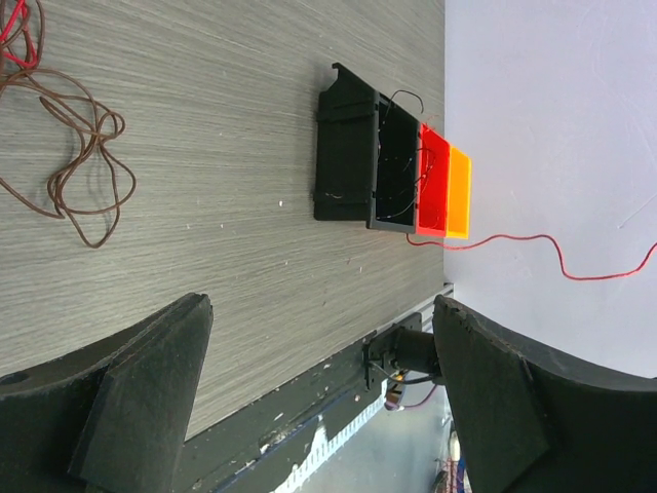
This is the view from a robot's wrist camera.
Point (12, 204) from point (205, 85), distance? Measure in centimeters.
16.8 cm

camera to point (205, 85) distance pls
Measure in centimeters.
32.6 cm

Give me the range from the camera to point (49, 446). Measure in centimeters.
6.1 cm

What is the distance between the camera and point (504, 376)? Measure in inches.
3.4 in

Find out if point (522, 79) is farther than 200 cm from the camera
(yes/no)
No

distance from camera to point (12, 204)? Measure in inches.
8.7 in

